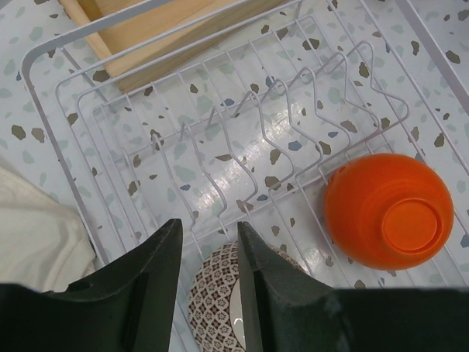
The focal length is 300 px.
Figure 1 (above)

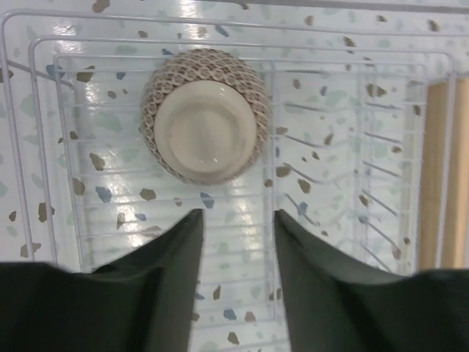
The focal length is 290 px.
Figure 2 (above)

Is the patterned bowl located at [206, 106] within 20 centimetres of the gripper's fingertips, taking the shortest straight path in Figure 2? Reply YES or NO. YES
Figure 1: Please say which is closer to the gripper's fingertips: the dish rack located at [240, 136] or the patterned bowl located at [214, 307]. patterned bowl
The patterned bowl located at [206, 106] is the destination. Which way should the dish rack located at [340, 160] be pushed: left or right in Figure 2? left
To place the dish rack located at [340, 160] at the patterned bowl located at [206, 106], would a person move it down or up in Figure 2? up
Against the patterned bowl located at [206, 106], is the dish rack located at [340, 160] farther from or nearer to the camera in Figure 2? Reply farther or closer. farther
